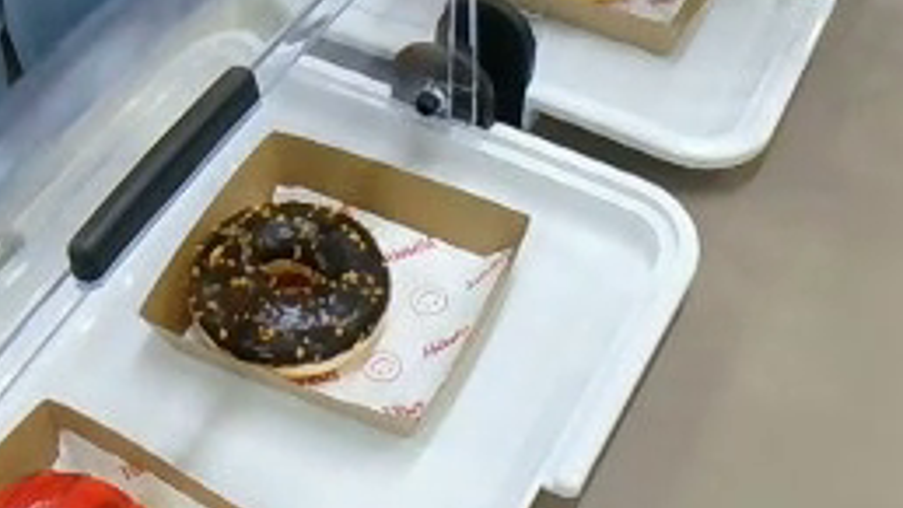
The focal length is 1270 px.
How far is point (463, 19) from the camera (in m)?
0.588
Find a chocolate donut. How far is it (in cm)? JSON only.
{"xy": [288, 282], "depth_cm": 57.3}
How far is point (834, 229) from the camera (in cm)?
65.5
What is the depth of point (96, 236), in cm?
36.0
